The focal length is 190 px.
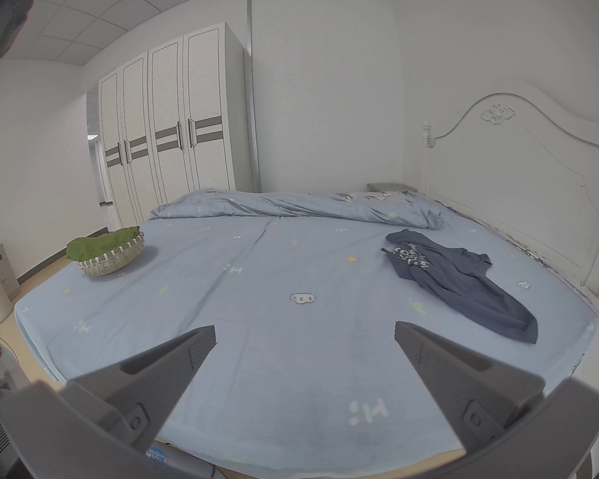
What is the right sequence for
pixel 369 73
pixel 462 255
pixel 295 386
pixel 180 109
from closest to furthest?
pixel 295 386
pixel 462 255
pixel 180 109
pixel 369 73

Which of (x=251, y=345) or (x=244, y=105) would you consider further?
(x=244, y=105)

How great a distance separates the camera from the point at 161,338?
29.2 cm

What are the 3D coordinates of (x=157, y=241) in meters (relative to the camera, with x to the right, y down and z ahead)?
(-0.624, 0.014, 0.725)

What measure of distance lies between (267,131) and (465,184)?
1.75 metres

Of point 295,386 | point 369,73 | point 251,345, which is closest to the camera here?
point 295,386

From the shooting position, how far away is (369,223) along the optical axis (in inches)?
31.62

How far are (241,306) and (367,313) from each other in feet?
0.84

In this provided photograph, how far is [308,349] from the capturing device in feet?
0.94

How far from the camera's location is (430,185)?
1.23m

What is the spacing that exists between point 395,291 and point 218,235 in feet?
2.22

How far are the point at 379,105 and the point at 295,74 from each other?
0.89 m

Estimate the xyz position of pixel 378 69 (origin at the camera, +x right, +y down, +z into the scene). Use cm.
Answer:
(78.2, -168.2, 141.0)

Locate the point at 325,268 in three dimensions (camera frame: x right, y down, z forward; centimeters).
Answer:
(7.0, 7.8, 50.6)

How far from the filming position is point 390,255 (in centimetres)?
51.1

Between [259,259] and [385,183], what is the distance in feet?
5.63

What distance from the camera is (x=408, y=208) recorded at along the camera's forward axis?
0.75 m

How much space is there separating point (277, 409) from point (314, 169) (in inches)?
76.36

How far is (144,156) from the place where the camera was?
4.588 feet

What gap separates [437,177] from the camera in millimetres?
1137

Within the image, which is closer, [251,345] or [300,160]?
[251,345]

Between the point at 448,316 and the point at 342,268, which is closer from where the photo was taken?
the point at 448,316

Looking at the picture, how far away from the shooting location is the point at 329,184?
193.9 centimetres
